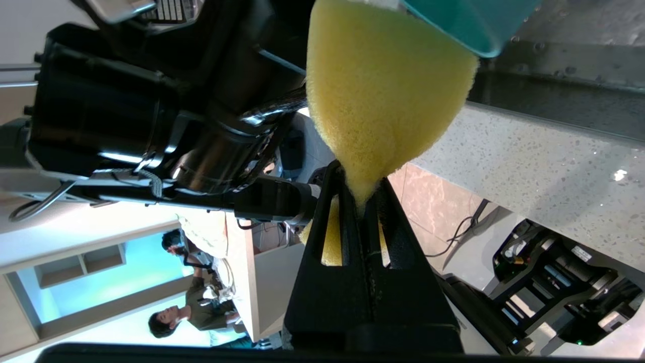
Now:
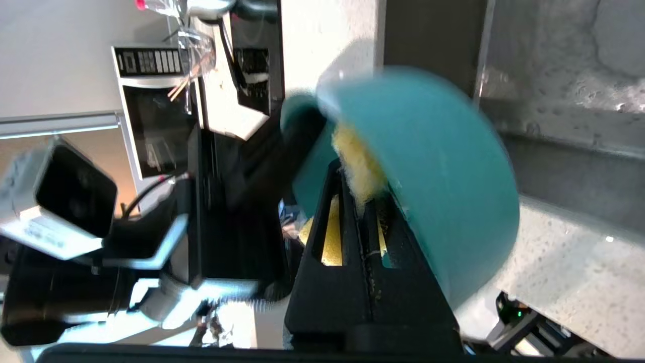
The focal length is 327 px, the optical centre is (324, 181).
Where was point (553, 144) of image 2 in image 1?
[574, 85]
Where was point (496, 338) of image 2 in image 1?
[492, 291]
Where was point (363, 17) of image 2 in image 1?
out of view
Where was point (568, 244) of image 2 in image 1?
[595, 161]
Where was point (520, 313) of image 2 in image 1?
[514, 271]
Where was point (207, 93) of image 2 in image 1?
hidden
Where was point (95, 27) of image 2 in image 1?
out of view
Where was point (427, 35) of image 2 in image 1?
out of view
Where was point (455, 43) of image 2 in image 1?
out of view
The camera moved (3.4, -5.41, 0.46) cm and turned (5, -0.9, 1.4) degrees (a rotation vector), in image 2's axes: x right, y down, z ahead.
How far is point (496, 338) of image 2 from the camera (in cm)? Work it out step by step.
Match in image 1: (492, 291)
Lens distortion: small
With the camera's turn undone = (492, 291) rotated by (-5, 0.9, -1.4) degrees = (508, 320)
Shift in y = 320 − 338 = -18 px
Pixels from centre = 320 − 181 = 139 px
Depth = (focal length × move down − pixels from centre × move ahead) ÷ shift = (327 × (-5.41) − 139 × 0.46) ÷ (-18) = (-1769.07 − 63.94) ÷ (-18) = -1833.01 ÷ (-18) = 101.8 cm
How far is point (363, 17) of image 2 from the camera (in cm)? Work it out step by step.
Match in image 1: out of view, so can't triangulate
Depth ≈ 45.6 cm
